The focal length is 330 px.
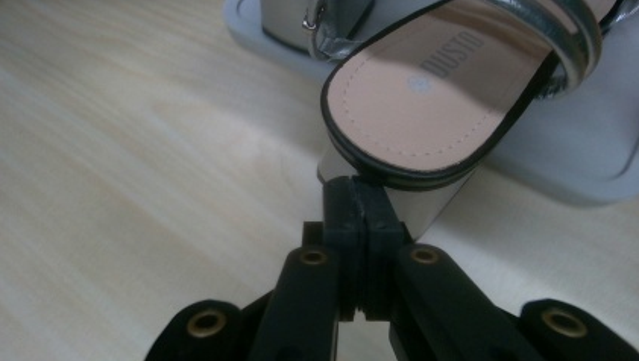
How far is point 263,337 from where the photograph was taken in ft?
0.163

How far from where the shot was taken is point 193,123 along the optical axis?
0.193 metres

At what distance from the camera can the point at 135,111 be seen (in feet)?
0.662

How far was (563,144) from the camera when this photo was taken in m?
0.148

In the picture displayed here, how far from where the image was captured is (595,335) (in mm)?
52

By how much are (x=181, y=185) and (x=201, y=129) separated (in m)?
0.035

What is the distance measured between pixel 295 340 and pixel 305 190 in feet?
0.406

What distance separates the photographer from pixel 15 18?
0.799 feet

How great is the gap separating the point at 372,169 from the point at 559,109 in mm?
122

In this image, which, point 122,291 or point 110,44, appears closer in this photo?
point 122,291

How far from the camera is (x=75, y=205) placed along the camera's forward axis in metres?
0.187

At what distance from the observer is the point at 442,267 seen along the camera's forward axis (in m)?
0.067

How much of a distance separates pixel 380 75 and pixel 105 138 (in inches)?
7.02

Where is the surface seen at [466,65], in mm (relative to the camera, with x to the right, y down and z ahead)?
(47, -36, 104)

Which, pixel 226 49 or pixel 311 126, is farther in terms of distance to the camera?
pixel 226 49

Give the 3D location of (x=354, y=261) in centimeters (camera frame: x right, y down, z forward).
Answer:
(0.8, 1.9, 7.6)

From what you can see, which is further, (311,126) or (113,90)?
(113,90)

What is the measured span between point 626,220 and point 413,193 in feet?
0.387

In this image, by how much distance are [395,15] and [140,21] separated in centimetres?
17.1

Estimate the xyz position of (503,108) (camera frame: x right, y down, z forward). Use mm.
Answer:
(55, -22, 99)

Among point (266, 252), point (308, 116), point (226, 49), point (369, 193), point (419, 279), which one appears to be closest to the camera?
point (419, 279)

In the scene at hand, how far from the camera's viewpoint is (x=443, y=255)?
7.1 centimetres

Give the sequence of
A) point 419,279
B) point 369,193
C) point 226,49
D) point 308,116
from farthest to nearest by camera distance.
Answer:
point 226,49 > point 308,116 > point 369,193 > point 419,279
